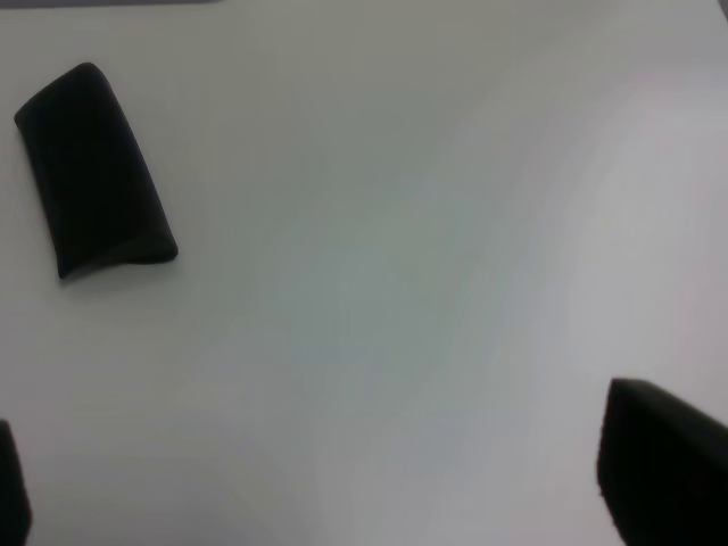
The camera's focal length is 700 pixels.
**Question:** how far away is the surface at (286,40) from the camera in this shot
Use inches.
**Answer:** roughly 22.3 inches

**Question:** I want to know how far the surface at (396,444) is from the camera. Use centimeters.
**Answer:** roughly 38.0 centimeters

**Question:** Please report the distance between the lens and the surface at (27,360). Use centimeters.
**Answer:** roughly 41.3 centimeters

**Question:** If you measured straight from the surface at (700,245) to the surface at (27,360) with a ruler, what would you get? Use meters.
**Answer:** roughly 0.418 meters

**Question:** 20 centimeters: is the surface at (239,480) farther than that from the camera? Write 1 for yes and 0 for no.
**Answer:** 1

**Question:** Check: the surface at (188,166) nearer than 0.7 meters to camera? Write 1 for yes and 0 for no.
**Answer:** 1

